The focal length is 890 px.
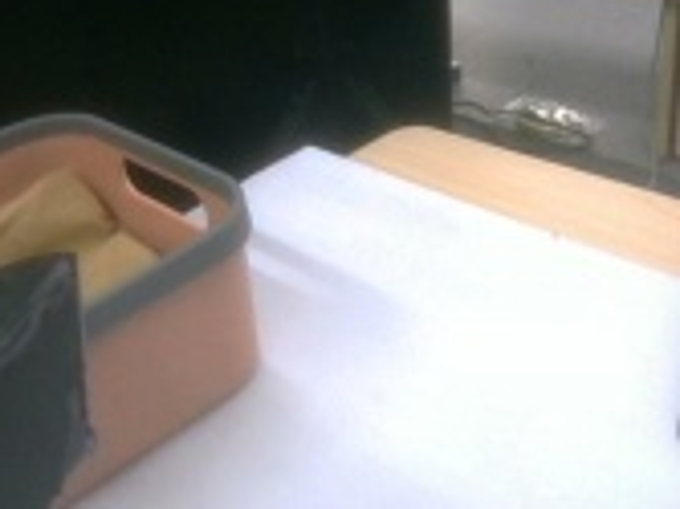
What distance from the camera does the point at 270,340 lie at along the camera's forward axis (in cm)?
44.0

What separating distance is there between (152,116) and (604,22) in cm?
162.7

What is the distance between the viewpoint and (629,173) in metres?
1.832

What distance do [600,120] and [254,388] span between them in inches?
70.40

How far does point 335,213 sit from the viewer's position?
0.535 metres

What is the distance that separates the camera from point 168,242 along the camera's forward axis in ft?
1.518

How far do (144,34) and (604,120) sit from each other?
3.837ft

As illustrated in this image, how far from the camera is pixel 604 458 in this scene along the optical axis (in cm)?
35.3

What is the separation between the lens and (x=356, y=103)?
1608 mm

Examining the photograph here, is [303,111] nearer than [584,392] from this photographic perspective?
No

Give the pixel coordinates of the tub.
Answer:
(197, 221)

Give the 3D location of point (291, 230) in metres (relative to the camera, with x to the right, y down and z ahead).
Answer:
(-0.029, -0.014, 0.523)

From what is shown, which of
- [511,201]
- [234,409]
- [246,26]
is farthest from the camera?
[246,26]

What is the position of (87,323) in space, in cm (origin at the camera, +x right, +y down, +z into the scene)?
(-9.4, 2.6, 32.6)

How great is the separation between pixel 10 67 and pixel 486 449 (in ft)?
3.195

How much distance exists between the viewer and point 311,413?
39.2cm

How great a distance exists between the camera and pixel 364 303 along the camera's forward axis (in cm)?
45.6

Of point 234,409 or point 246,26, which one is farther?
point 246,26
